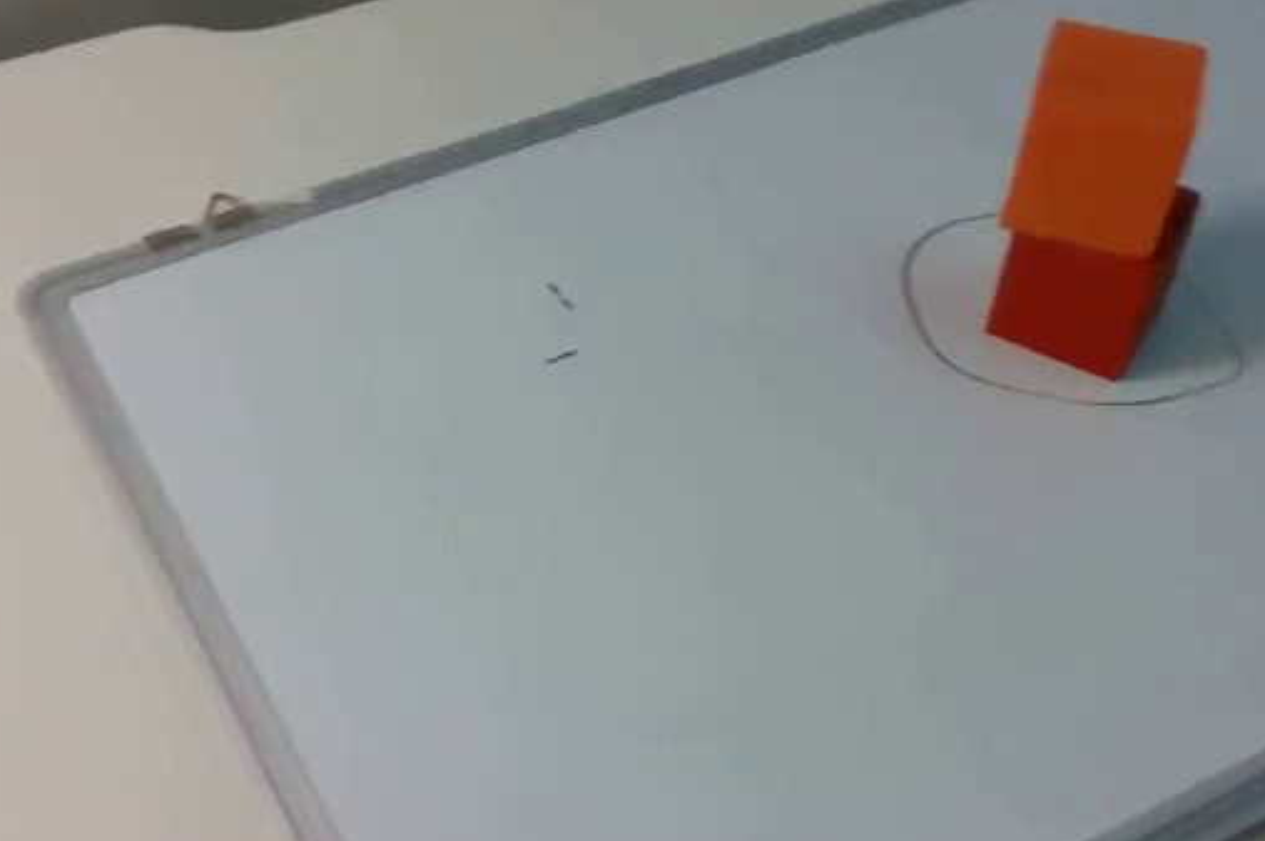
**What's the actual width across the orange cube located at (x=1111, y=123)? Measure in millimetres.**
about 47 mm

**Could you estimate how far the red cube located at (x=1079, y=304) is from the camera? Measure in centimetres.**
about 52.3 cm

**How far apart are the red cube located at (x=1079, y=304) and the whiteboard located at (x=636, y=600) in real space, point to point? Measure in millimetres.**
about 186 mm

